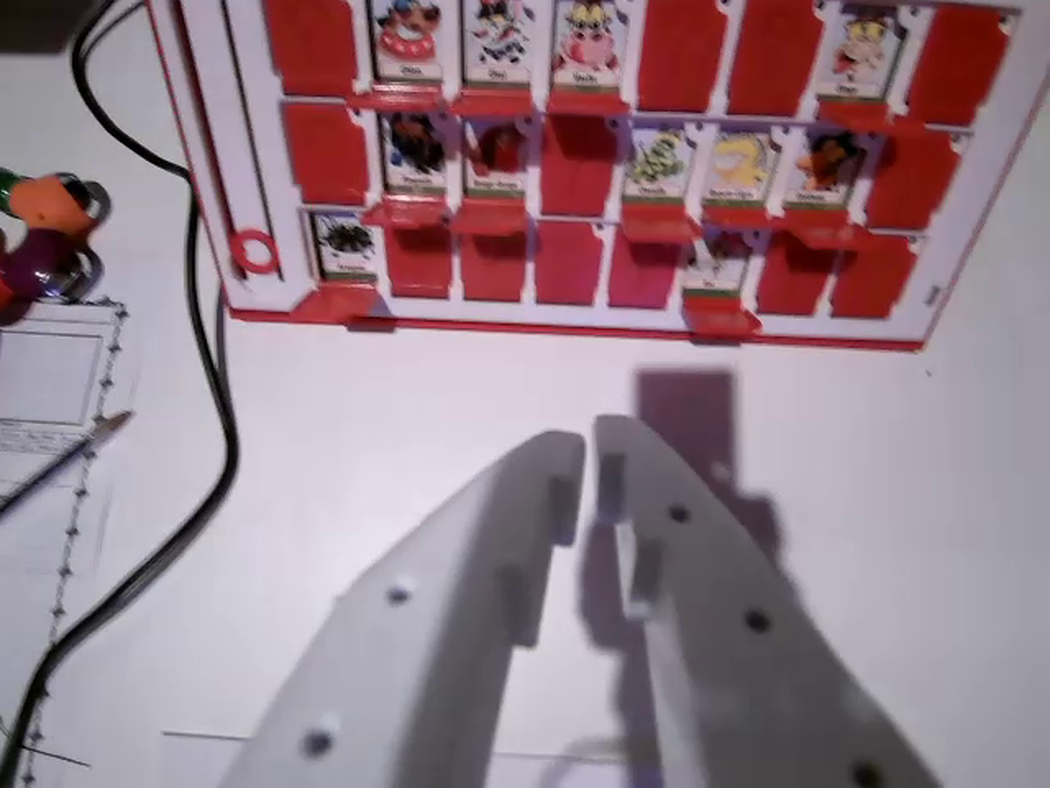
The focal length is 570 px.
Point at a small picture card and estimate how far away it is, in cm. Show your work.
Pixel: (581, 73)
Edges: (554, 43), (623, 47)
Apparent size = sqrt((623 - 554)**2 + (47 - 43)**2) = 69 px
Physical size ~ 2.4 cm
Depth = focal length * physical size / apparent size = 570 * 2.4 / 69 = 19.8 cm
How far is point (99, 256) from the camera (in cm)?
26.9
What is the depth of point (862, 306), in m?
0.242
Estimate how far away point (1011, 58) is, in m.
0.185
